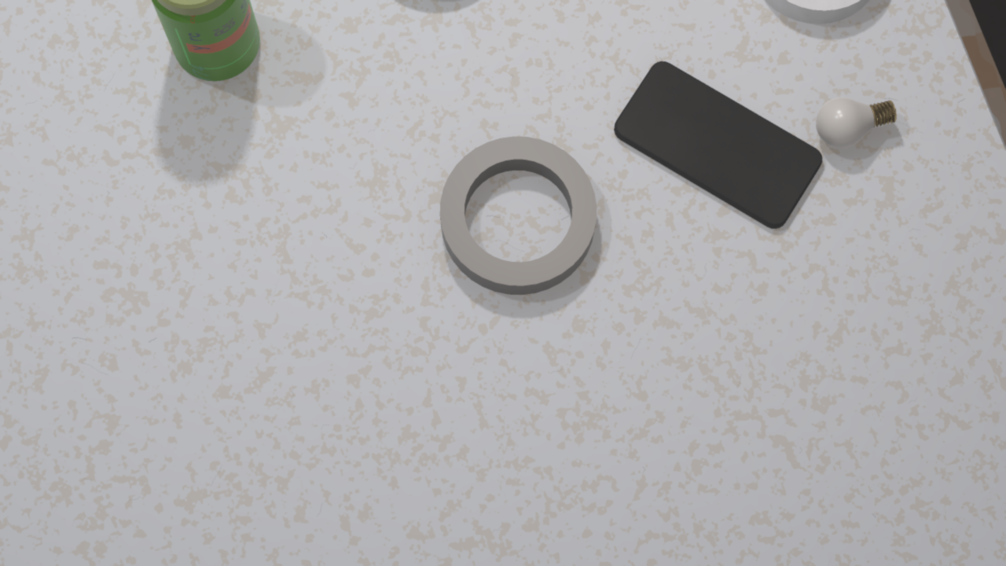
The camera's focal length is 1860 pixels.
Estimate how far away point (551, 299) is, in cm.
130.9
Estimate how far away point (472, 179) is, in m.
1.308
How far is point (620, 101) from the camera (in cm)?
135.0
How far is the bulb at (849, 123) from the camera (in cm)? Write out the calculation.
True size ~ 5.6 cm
Edge pixels: (816, 123), (891, 123)
Size in pixels = 891 - 816 = 75 px
Depth = focal length * true size / size in pixels = 1860 * 5.6 / 75 = 138.9 cm
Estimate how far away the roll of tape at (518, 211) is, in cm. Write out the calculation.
True size ~ 11.4 cm
Edge pixels: (518, 137), (518, 294)
Size in pixels = 294 - 137 = 157 px
Depth = focal length * true size / size in pixels = 1860 * 11.4 / 157 = 135.1 cm
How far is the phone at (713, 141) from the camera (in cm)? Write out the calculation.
True size ~ 14.1 cm
Edge pixels: (633, 94), (802, 194)
Size in pixels = sqrt((802 - 633)**2 + (194 - 94)**2) = 196 px
Depth = focal length * true size / size in pixels = 1860 * 14.1 / 196 = 133.8 cm
